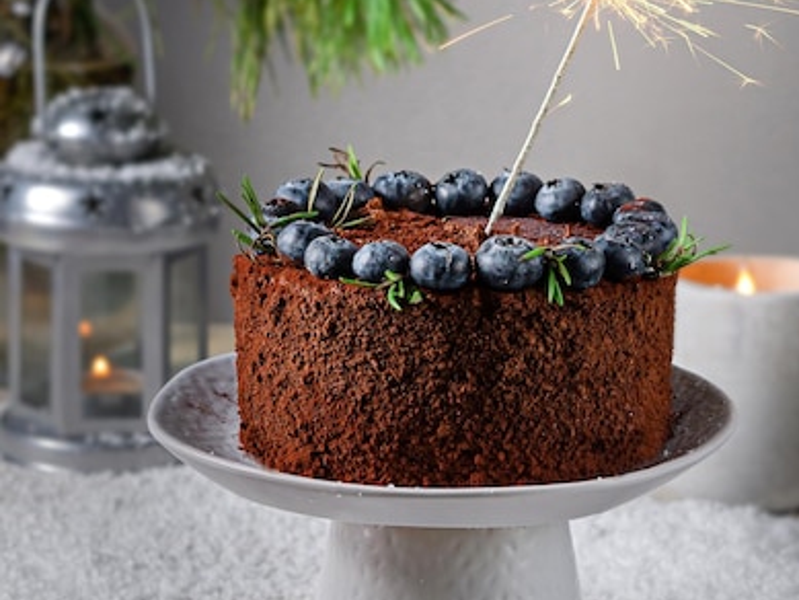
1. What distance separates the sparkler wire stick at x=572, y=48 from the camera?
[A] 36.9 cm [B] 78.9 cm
[B]
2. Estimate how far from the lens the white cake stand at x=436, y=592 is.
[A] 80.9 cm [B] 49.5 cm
[A]
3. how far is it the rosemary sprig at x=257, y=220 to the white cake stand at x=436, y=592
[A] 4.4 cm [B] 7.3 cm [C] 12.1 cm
[C]
